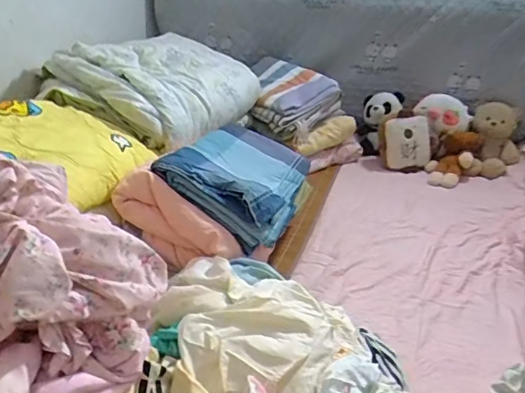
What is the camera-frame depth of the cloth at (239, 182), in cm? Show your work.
Opposite edges: (168, 153), (273, 246)
Real size across the line of sight ≈ 32.0 cm
Size in pixels = √((273 − 168)² + (246 − 153)²) = 140 px
Focal length ≈ 490 px
Depth = focal length × real size ÷ size in pixels = 490 × 32.0 ÷ 140 = 112.0 cm
